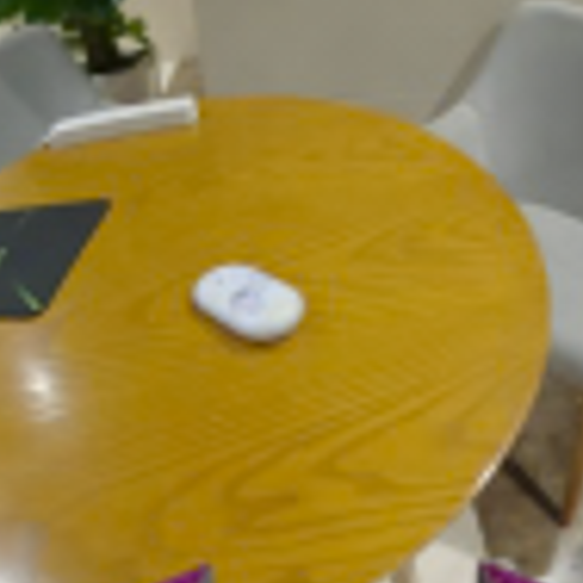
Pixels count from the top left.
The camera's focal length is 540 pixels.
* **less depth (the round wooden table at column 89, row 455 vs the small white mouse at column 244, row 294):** The round wooden table
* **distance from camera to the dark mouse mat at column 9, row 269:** 559 mm
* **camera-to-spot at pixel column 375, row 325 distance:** 441 mm
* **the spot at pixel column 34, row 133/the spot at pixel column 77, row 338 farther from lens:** The spot at pixel column 34, row 133
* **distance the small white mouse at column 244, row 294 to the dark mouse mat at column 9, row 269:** 306 mm
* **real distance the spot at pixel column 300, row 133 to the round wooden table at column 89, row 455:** 508 mm
